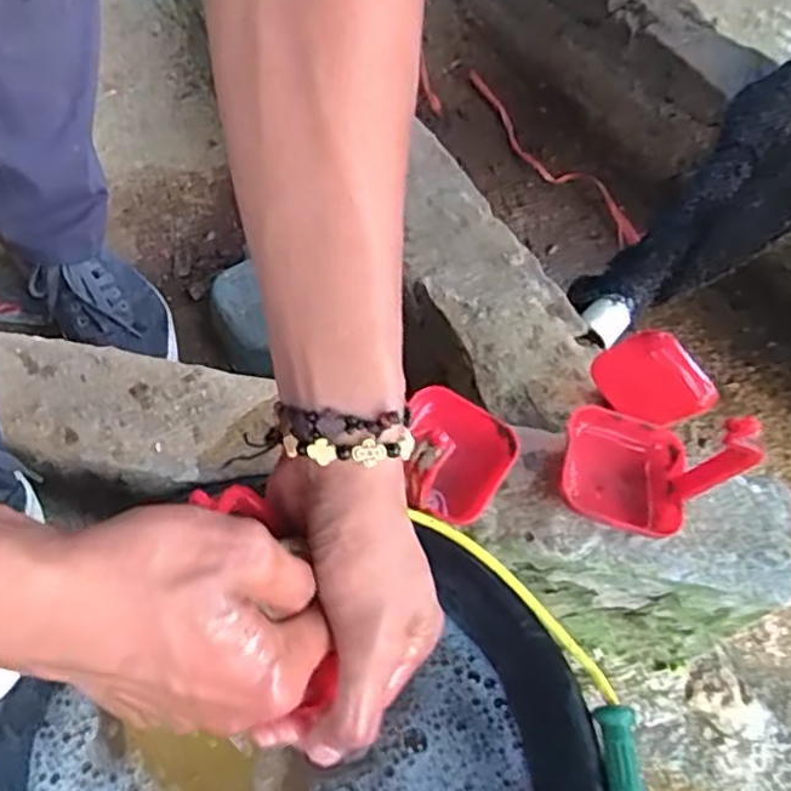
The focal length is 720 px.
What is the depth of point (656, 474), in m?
0.335
